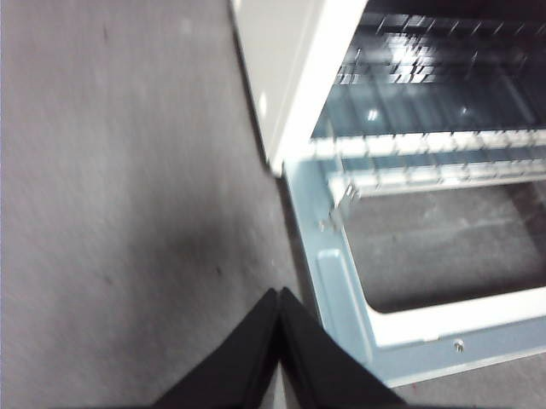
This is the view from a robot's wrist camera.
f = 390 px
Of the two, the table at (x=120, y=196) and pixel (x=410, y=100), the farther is pixel (x=410, y=100).
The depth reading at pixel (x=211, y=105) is 357mm.
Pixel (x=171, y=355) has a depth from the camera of 250mm.
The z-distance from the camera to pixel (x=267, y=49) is 278mm.
